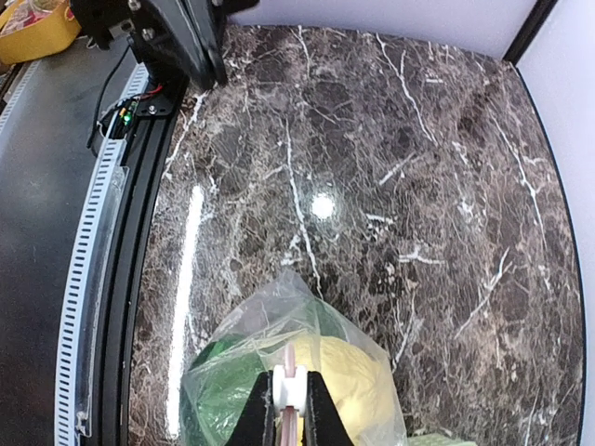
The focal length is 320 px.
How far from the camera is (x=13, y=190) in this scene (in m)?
0.44

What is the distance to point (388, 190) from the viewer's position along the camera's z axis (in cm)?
43.9

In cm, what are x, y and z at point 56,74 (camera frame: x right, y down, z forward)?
(-53.1, -34.0, 53.7)

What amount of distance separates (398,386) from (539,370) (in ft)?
0.80

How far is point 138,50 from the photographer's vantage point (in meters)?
0.40

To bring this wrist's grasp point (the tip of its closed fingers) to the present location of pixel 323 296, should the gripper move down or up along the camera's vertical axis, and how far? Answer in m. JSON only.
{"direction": "down", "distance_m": 0.039}

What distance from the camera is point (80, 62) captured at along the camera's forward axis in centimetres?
54.6

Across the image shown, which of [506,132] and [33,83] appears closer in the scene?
[506,132]

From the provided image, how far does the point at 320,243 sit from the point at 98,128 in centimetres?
42.9

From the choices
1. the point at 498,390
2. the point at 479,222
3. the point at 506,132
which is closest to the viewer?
the point at 498,390

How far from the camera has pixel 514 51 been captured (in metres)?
0.56

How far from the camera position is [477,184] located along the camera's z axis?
17.55 inches

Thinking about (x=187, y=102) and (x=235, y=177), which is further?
(x=187, y=102)

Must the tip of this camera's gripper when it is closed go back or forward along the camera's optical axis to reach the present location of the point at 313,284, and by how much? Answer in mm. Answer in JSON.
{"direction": "forward", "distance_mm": 301}

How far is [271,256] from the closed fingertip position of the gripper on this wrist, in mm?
313

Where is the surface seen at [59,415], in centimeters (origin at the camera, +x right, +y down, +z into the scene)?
(-33.1, 27.6, 31.7)

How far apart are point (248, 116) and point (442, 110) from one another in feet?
1.10

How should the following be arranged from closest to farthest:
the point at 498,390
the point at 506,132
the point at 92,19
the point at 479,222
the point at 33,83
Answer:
1. the point at 92,19
2. the point at 498,390
3. the point at 479,222
4. the point at 506,132
5. the point at 33,83

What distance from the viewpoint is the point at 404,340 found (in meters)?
0.37

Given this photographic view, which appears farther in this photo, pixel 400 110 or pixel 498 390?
pixel 400 110

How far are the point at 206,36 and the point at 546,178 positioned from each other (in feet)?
2.02

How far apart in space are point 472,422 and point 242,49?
723 millimetres

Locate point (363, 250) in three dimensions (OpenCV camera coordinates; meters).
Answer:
(0.098, 0.035, 0.409)

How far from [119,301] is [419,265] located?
1.339 ft

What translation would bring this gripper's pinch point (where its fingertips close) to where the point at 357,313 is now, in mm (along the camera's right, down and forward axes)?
(85, 60, 288)

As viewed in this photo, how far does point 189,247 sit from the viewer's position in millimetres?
408

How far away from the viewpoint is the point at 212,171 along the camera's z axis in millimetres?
448
